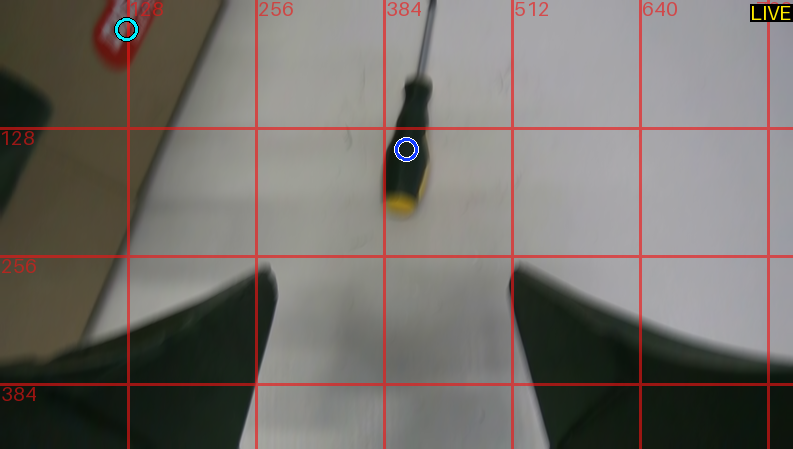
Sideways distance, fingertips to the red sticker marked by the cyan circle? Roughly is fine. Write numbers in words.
one hundred forty-one millimetres to the left
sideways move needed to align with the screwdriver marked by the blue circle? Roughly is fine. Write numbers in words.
six millimetres to the right
